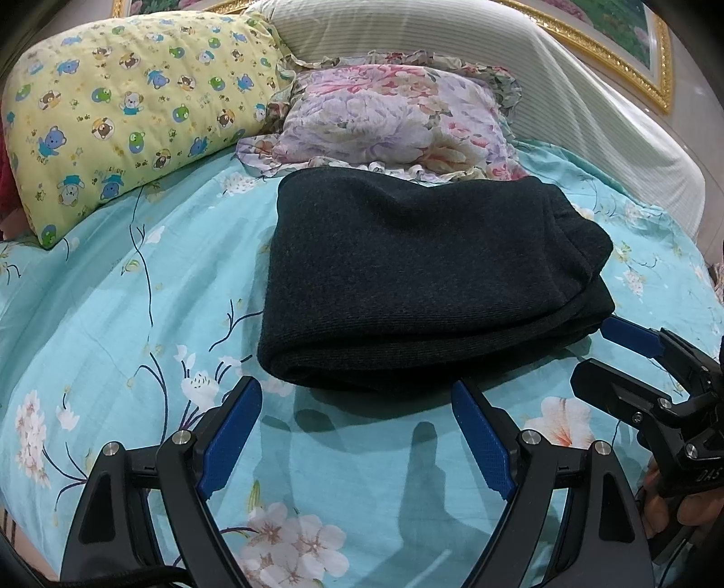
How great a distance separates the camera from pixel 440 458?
11.6cm

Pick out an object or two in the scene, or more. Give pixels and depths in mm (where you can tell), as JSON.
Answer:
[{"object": "yellow bear-print pillow", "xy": [126, 108]}, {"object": "striped headboard cushion", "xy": [545, 75]}, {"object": "floral ruffled pillow", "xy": [389, 122], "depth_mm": 342}, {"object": "turquoise floral bedsheet", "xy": [113, 316]}]

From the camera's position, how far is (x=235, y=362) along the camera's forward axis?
149 millimetres

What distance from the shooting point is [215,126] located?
0.975ft

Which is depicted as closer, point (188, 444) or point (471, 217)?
point (188, 444)

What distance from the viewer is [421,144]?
34.8 centimetres

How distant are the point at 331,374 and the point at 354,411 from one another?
1.33 inches

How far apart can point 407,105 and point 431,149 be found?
0.083m

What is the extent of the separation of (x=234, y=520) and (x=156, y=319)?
141 millimetres

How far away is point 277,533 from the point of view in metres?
0.085

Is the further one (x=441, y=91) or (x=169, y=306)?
(x=441, y=91)

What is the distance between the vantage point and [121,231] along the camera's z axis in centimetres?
22.2

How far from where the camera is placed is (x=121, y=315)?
0.516 ft

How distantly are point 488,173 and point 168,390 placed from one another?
0.463m

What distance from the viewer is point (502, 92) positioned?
0.360 metres

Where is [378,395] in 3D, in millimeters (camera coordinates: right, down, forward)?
(12, 48, 142)

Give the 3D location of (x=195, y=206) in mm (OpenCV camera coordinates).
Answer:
(-178, -108, 259)
